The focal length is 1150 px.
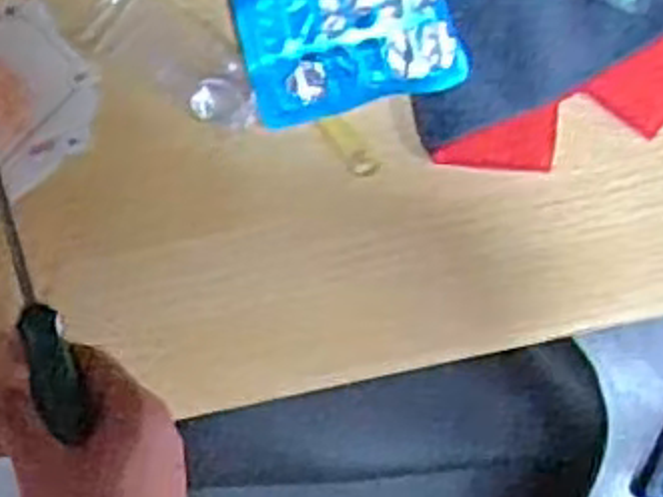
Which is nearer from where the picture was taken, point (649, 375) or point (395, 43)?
point (395, 43)

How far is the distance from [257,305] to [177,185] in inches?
2.69

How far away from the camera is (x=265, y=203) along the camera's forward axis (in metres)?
0.55

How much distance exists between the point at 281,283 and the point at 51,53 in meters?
0.15

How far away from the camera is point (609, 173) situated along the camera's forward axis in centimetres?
57.4

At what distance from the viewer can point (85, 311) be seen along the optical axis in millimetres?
521

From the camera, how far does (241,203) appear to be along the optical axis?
542mm

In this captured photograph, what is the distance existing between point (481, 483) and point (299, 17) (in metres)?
0.79

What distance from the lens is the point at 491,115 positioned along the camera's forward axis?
55.5 centimetres

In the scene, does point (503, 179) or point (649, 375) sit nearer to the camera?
point (503, 179)

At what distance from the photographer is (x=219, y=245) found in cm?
54.2

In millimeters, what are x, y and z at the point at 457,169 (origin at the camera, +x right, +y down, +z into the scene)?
(58, -37, 553)

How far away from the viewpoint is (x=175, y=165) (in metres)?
0.53

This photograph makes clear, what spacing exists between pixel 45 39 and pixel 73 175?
62 millimetres

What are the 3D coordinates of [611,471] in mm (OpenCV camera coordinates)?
(312, 252, 1334)

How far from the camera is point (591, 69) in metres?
0.57

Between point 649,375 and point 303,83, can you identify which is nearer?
point 303,83

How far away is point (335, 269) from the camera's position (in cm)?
55.2

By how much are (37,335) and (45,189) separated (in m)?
0.08

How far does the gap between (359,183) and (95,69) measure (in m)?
0.13

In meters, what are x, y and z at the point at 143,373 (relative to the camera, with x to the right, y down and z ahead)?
(-0.087, 0.058, 0.529)
